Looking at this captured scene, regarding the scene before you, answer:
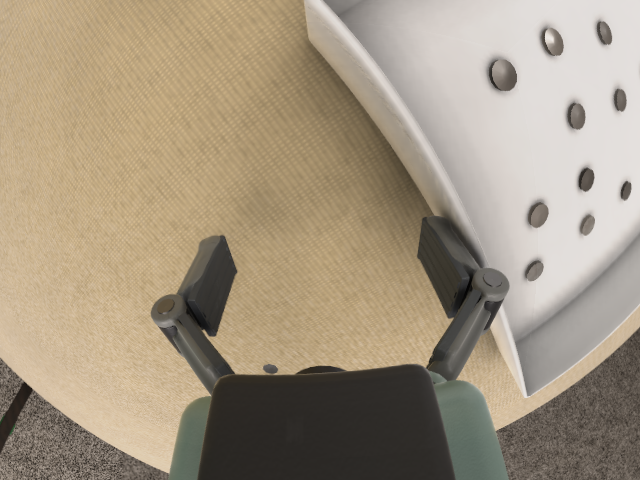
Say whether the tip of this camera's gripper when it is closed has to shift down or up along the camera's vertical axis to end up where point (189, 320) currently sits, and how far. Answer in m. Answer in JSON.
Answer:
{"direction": "down", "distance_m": 0.026}

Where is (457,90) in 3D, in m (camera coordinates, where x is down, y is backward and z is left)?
(-0.085, -0.128, -0.078)

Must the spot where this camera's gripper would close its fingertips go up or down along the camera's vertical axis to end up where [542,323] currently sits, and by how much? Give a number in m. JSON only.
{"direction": "down", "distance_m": 0.089}

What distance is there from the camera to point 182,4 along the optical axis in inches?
4.02

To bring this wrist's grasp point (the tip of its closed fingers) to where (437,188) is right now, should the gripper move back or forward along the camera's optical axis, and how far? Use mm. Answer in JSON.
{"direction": "back", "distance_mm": 38}

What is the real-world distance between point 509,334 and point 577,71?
192 millimetres

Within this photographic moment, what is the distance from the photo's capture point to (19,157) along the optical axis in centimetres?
13.2

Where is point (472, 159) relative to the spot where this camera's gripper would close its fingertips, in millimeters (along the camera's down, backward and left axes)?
(-52, -11, -91)

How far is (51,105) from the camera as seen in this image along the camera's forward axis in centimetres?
11.8

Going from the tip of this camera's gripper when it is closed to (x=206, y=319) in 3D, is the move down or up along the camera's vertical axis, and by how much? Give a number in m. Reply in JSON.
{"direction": "down", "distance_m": 0.030}

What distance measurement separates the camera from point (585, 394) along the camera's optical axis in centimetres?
137.6

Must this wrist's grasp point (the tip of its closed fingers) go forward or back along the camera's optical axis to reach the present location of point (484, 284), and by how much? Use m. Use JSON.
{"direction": "back", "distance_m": 0.050}

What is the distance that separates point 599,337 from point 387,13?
33.0 centimetres

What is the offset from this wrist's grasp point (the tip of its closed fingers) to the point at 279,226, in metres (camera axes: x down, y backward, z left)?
(-0.011, -0.036, 0.028)

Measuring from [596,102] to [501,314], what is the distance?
0.617 feet

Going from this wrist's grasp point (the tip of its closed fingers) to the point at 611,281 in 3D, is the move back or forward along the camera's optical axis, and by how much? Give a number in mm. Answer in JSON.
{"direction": "forward", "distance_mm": 46}

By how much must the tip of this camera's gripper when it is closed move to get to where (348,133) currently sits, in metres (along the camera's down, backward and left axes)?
(-0.061, -0.008, -0.013)

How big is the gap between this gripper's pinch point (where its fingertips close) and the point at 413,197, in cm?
6.8

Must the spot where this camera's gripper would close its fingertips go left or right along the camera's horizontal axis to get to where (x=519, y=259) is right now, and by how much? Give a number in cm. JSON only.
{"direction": "right", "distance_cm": 16.0}

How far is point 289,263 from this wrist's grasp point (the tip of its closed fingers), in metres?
0.06
